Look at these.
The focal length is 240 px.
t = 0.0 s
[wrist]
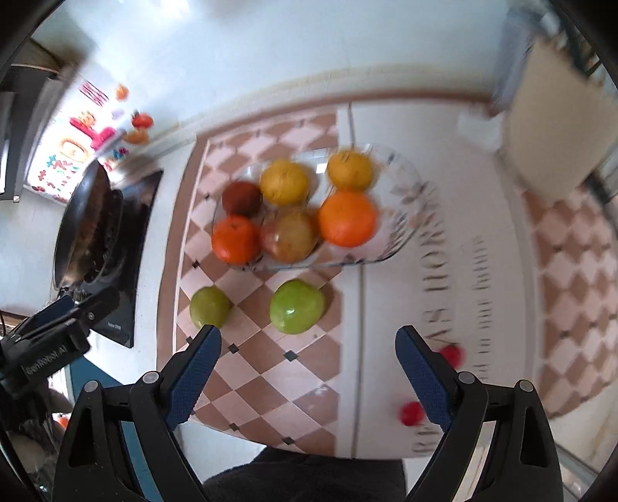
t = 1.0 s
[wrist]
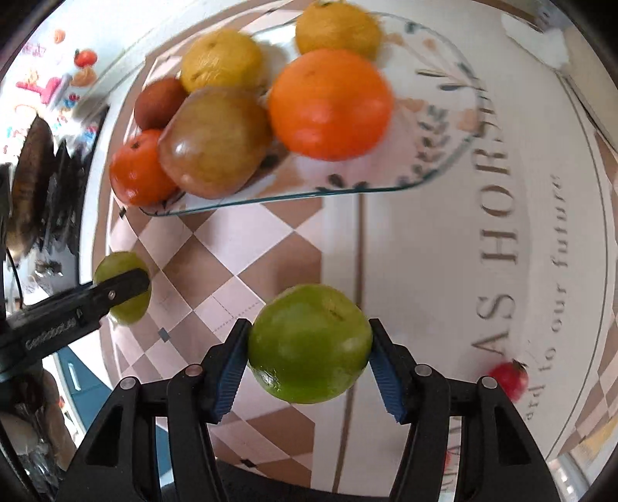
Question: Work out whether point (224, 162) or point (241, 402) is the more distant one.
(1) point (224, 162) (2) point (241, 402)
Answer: 2

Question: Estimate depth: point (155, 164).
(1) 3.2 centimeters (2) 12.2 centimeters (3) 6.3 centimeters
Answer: 2

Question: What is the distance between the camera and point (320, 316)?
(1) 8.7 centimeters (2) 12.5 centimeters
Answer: 1

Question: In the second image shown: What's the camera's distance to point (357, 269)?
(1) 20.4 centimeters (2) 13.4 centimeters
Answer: 2

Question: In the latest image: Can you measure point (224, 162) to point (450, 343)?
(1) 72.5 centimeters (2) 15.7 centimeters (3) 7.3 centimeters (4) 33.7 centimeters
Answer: 2

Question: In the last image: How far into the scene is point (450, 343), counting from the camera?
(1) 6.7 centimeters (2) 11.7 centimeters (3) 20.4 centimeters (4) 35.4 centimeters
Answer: 2

